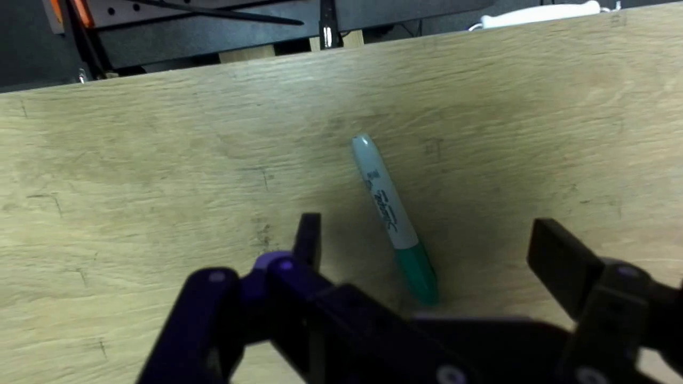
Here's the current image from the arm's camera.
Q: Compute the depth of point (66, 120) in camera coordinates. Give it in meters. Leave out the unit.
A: 0.267
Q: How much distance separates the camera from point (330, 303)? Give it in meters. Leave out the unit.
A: 0.092
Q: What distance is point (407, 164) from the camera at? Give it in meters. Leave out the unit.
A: 0.284
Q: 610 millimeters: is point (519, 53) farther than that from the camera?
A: No
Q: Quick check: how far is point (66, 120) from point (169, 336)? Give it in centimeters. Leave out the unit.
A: 24.9
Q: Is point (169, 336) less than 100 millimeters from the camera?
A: Yes
